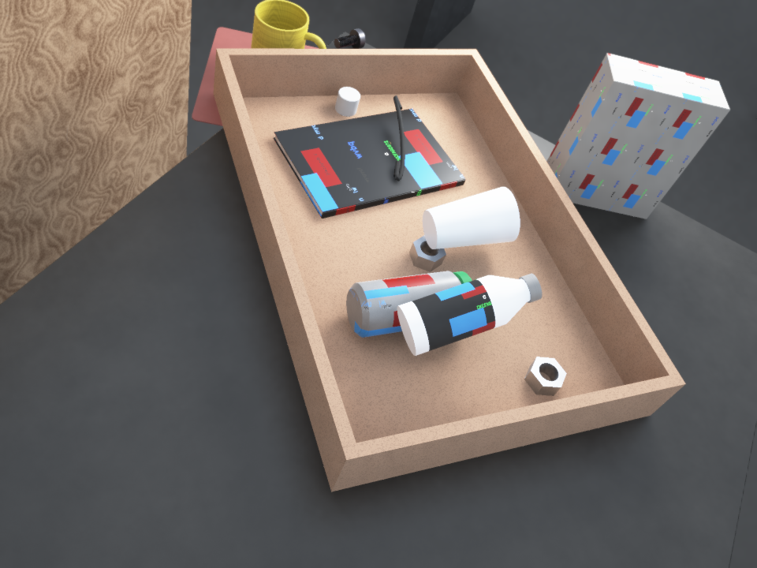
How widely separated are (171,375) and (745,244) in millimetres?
2035

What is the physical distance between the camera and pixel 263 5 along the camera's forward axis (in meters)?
1.020

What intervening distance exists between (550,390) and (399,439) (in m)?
0.234

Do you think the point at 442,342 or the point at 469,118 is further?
the point at 469,118

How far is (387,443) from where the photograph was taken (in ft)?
2.176

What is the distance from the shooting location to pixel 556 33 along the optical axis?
276.1 cm

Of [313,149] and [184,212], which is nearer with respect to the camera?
[184,212]

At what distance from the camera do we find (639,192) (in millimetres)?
1033

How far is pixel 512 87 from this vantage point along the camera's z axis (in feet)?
8.094

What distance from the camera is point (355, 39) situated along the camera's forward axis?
1147 mm

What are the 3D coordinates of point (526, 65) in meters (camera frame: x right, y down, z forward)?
(0.531, -0.786, 2.574)

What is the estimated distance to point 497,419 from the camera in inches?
27.85

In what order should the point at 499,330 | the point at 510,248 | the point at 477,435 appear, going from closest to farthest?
the point at 477,435, the point at 499,330, the point at 510,248

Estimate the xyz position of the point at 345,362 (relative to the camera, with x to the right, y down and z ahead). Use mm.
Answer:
(-36, 87, 792)

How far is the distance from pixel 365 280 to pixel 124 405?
31.2 cm

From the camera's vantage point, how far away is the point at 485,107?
1079mm

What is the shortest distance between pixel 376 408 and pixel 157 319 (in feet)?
0.839
